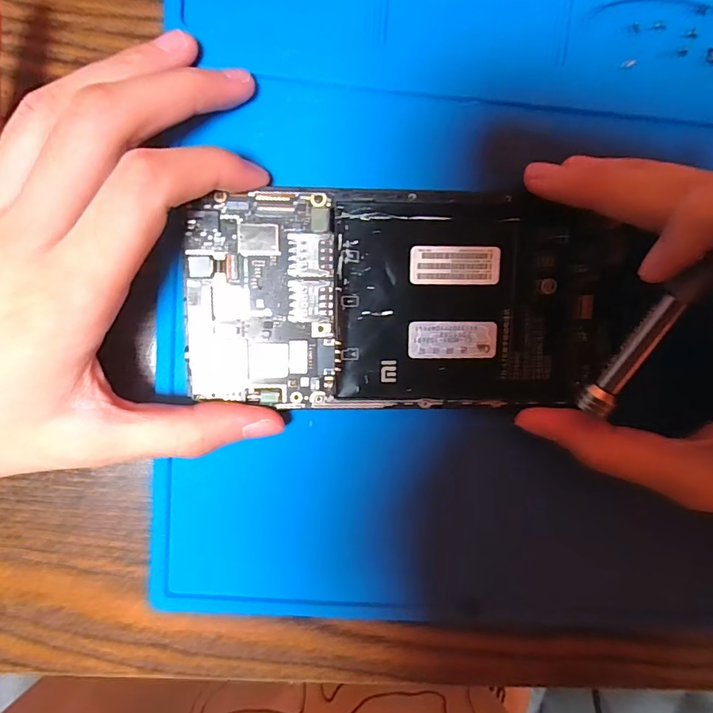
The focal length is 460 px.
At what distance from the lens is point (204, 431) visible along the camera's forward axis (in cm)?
14.6

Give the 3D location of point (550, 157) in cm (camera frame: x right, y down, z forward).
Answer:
(6.5, -6.6, 15.4)

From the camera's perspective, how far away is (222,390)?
154 millimetres

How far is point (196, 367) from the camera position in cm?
15.3

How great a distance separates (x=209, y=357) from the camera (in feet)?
0.502

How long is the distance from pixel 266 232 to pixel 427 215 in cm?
5.3

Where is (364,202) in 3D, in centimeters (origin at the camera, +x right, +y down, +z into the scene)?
(0.3, -5.0, 15.1)

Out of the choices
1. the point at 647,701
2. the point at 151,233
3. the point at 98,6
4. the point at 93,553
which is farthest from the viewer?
the point at 647,701

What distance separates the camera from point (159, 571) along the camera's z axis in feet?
0.555

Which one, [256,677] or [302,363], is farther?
[256,677]

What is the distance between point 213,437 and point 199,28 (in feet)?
0.425

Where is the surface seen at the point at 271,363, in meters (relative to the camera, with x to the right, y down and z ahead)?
(-0.028, 0.002, 0.154)

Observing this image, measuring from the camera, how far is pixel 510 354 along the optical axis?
6.37 inches

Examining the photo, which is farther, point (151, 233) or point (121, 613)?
point (121, 613)

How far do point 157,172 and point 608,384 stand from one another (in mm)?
140

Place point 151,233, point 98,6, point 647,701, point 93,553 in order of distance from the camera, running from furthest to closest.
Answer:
1. point 647,701
2. point 93,553
3. point 98,6
4. point 151,233

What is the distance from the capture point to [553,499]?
0.183 meters

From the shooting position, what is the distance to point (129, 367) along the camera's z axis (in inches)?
6.36

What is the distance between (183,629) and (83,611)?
1.47 inches

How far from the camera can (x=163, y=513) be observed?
0.545ft

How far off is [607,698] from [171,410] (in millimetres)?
538

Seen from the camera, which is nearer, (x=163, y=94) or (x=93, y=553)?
(x=163, y=94)

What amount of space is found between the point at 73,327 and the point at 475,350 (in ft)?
0.401
